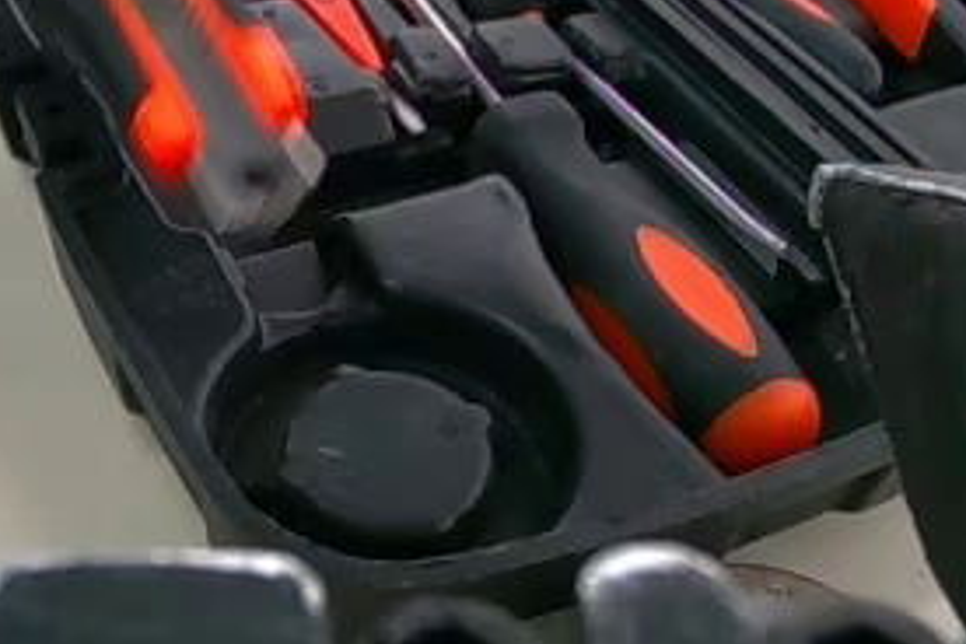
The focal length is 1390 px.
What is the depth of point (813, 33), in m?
0.293
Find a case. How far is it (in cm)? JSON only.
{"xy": [376, 393], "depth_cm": 22.8}
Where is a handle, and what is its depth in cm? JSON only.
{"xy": [663, 309], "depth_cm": 23.3}
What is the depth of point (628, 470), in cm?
21.0
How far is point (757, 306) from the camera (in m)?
0.251
